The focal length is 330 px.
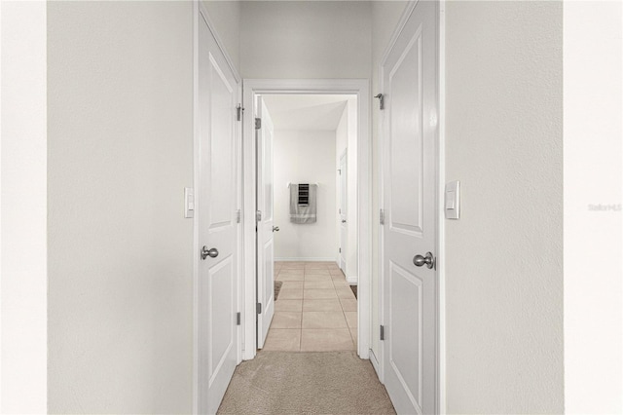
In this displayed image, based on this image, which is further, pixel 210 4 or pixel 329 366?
pixel 329 366

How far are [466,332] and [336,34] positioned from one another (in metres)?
2.09

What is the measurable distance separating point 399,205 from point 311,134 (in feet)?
16.4

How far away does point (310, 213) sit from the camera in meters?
6.38

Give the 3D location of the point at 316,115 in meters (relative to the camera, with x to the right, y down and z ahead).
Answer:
(0.09, -1.49, 5.33)

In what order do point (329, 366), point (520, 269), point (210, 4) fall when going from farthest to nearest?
point (329, 366) → point (210, 4) → point (520, 269)

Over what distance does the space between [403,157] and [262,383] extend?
5.08 ft

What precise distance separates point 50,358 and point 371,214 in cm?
190

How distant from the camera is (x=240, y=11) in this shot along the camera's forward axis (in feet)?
7.52

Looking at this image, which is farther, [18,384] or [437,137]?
[437,137]

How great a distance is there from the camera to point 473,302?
957mm

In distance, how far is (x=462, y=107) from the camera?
3.30 feet

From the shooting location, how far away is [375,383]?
199 cm

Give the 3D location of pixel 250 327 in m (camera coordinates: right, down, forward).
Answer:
(-0.42, 0.83, 2.29)

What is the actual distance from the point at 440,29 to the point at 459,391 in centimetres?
120

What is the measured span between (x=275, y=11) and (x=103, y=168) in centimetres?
200

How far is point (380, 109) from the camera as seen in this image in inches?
78.1

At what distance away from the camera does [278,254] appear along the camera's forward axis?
6441 millimetres

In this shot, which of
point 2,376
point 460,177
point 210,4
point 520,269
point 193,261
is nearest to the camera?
point 2,376

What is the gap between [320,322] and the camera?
3.02 meters

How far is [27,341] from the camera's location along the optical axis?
1.98ft

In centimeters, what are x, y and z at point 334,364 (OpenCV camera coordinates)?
(15, 106, 222)

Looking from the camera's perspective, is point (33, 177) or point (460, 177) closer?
point (33, 177)
